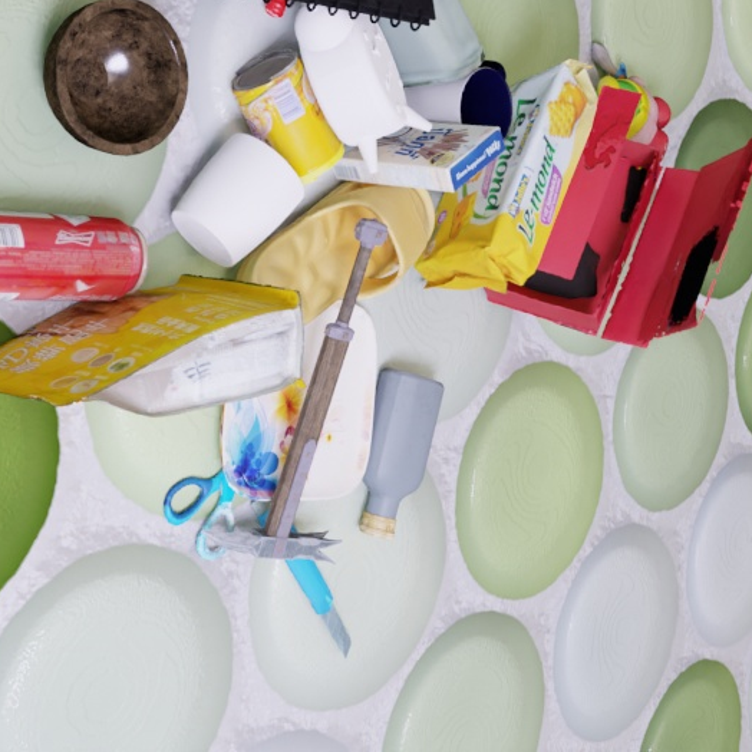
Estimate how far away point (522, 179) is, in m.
1.263
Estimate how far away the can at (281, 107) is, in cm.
115.6
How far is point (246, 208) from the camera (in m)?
1.087
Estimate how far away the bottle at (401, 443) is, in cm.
129.7
